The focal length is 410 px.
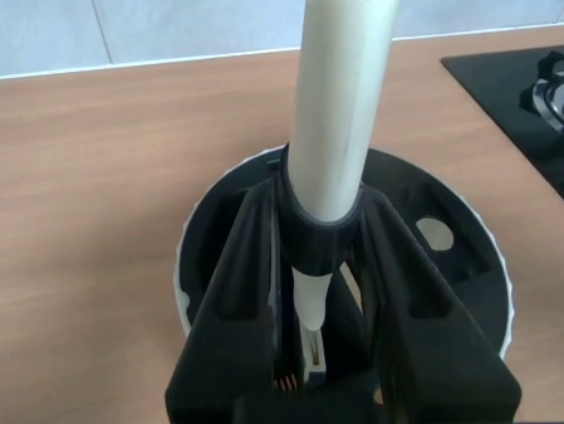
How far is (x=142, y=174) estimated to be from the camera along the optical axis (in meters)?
0.432

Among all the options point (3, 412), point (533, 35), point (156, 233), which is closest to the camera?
point (3, 412)

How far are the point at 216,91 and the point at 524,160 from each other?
39.4 centimetres

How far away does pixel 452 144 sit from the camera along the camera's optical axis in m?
0.496

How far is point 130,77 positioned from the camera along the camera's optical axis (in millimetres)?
544

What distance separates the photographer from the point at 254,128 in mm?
492

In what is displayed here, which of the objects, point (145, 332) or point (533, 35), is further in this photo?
point (533, 35)

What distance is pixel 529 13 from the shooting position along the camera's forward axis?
2.308 ft

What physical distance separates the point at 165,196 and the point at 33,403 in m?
0.207

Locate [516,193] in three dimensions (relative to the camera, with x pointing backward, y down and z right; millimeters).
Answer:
(-451, -21, 263)

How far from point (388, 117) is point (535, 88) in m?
0.243

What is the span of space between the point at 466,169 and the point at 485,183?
2.7 cm

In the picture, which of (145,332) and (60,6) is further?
(60,6)

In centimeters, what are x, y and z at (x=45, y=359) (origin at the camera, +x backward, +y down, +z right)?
(-30.5, 11.1, -17.9)

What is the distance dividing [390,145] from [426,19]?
310 millimetres

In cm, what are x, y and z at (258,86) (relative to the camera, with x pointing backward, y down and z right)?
(-55.1, -17.0, -3.2)

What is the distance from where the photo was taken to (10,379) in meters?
0.295

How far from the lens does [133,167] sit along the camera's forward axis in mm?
438

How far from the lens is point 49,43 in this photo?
0.541m

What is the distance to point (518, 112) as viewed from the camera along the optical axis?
54.3 centimetres

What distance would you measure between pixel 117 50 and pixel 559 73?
0.655 metres

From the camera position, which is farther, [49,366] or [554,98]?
[554,98]

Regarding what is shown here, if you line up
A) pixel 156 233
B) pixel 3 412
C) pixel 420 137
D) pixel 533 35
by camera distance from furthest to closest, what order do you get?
pixel 533 35, pixel 420 137, pixel 156 233, pixel 3 412
